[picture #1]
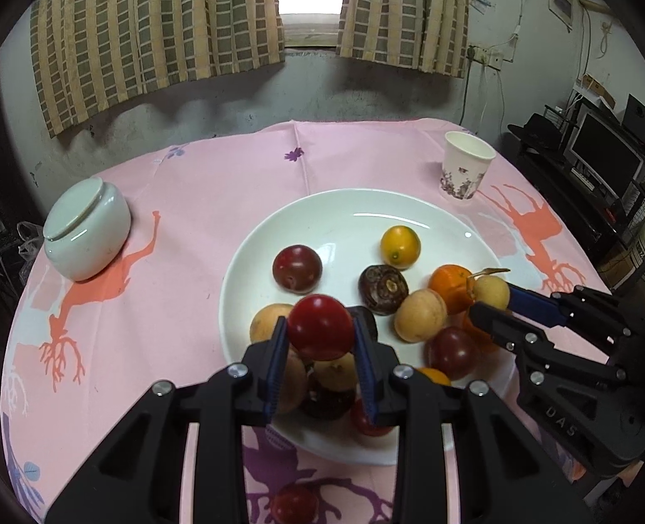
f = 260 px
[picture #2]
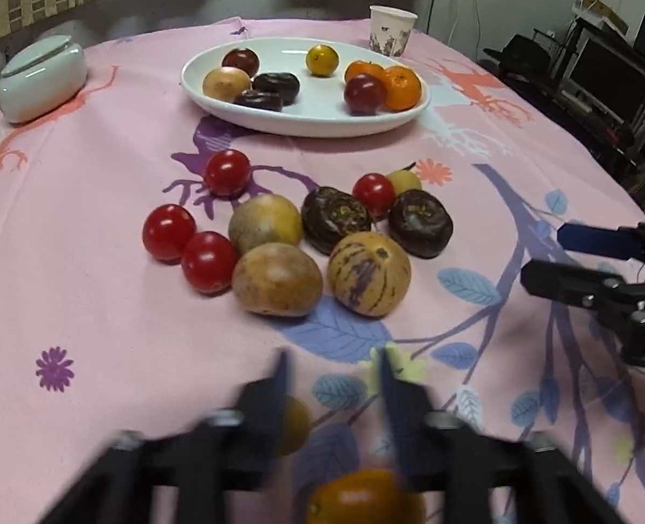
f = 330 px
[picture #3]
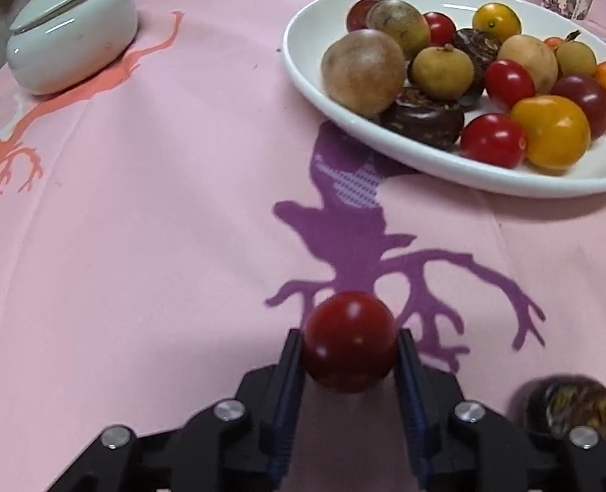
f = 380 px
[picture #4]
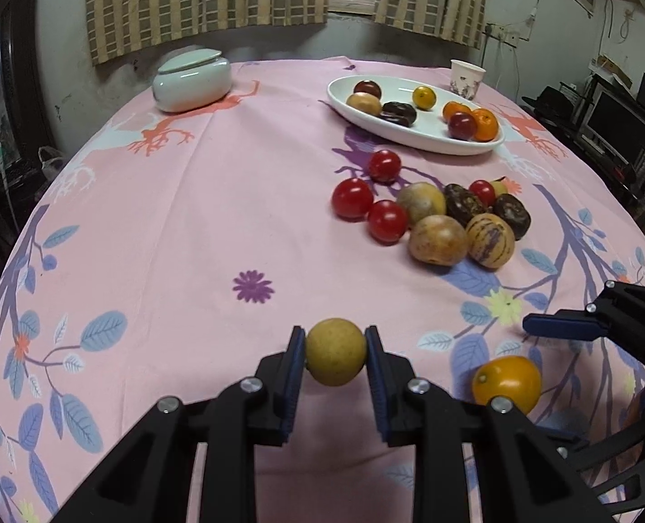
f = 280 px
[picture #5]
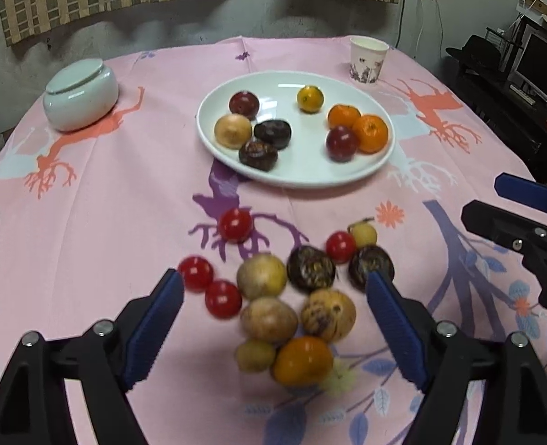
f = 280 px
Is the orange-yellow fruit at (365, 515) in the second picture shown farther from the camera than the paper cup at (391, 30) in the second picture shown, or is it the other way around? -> paper cup
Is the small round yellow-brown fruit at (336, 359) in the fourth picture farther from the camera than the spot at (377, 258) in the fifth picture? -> No
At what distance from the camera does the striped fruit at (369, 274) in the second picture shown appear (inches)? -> 5.8
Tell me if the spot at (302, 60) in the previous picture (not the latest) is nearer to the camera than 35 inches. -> Yes
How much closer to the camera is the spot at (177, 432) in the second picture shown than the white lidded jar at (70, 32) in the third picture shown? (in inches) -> 4.7
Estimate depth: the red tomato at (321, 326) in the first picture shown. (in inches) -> 3.9
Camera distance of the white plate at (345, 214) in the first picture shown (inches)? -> 10.4
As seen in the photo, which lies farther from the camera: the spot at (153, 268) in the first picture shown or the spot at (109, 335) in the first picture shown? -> spot at (153, 268) in the first picture shown
